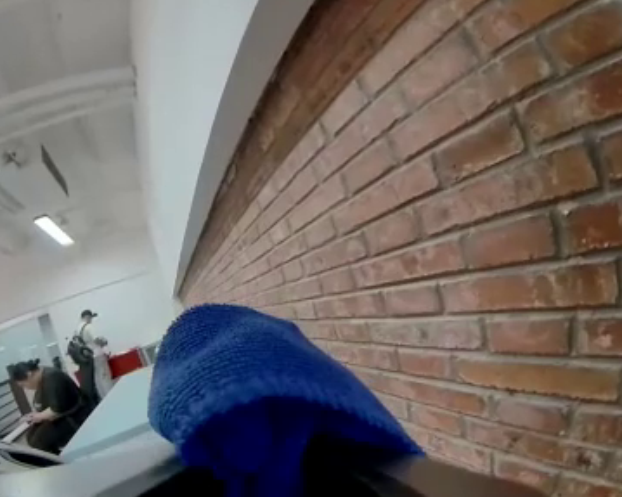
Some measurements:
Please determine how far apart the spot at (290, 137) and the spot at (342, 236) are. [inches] 10.5in.
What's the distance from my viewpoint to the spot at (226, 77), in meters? 0.491m.
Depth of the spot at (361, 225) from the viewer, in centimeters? 50.5cm.
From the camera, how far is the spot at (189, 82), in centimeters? 67.7cm.
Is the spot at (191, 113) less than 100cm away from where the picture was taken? Yes.
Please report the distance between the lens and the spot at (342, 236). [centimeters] 55.4cm.
